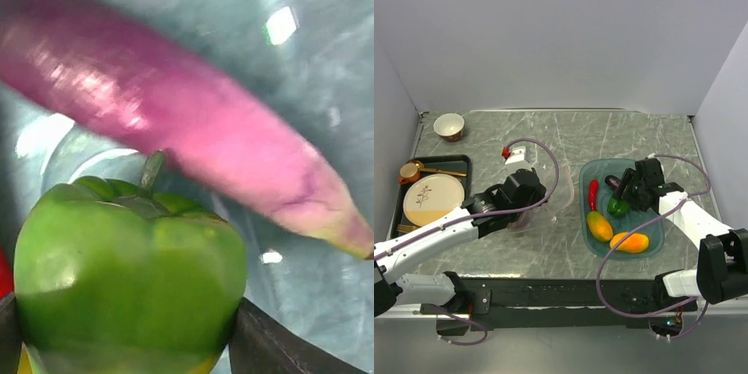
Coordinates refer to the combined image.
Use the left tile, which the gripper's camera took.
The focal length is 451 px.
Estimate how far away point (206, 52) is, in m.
0.175
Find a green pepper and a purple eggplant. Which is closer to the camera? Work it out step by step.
Green pepper: pixel (129, 299), depth ≈ 12.1 cm
Purple eggplant: pixel (165, 110), depth ≈ 14.9 cm
Depths: 12.1 < 14.9
Closer: green pepper
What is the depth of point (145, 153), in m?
0.162
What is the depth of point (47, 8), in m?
0.151
